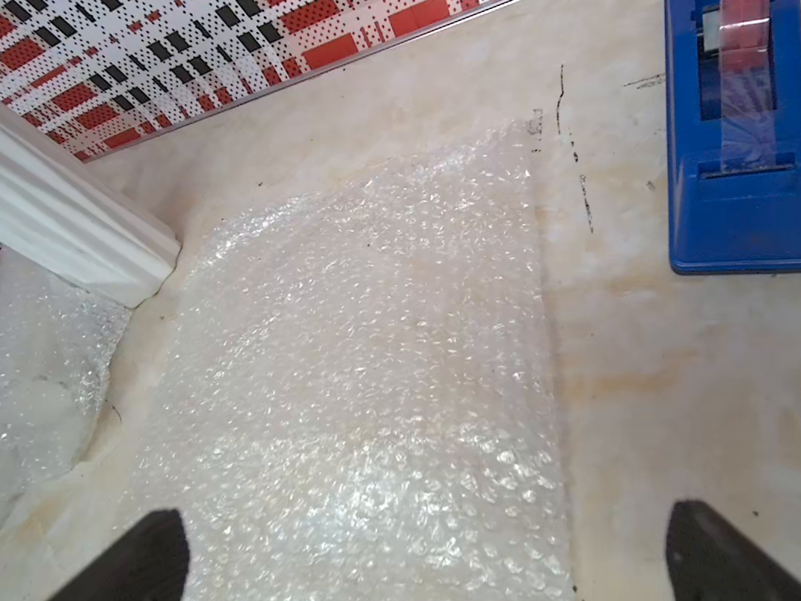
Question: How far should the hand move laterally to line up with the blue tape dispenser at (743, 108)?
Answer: 14.1 centimeters to the right.

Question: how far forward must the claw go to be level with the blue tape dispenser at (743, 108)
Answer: 16.6 centimeters.

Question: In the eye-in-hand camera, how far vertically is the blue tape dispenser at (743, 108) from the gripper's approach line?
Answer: 4.6 centimeters up.

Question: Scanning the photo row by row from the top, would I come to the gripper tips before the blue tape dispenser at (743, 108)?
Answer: No.

